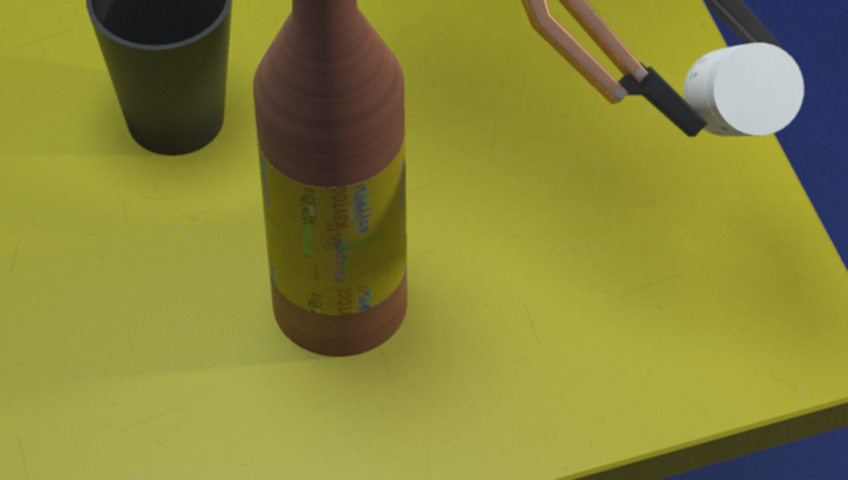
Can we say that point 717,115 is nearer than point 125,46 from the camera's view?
Yes

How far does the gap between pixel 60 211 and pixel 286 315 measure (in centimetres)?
16.3

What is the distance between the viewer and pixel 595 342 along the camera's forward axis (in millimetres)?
1345

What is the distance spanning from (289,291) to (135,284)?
0.363ft

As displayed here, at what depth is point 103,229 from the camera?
4.575ft

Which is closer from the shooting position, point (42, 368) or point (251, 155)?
point (42, 368)

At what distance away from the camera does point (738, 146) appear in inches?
56.31

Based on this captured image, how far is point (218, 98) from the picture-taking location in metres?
1.406

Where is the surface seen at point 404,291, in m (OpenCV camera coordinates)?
(-0.011, 0.028, 1.338)

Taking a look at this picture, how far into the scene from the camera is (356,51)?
117.5 centimetres

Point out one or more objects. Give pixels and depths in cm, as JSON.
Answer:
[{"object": "bottle", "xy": [745, 90], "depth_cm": 121.1}]

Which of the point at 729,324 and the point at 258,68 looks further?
the point at 729,324

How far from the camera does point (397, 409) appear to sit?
1.319 m

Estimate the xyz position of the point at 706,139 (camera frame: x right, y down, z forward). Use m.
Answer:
(0.167, -0.059, 1.434)

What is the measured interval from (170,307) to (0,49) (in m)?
0.226

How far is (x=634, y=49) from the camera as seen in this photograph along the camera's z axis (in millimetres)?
1477

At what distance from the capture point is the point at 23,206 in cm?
140.5

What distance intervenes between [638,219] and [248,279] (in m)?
0.227
